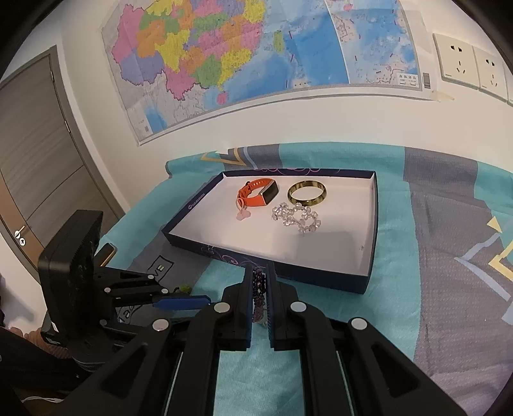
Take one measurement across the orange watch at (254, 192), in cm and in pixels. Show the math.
Real size: about 6.9 cm
Edges: (237, 195), (278, 190)
Size in the image = sqrt((278 - 237)^2 + (195 - 190)^2) = 41 px
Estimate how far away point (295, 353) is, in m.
0.139
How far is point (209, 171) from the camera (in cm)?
52.8
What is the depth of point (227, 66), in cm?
31.7
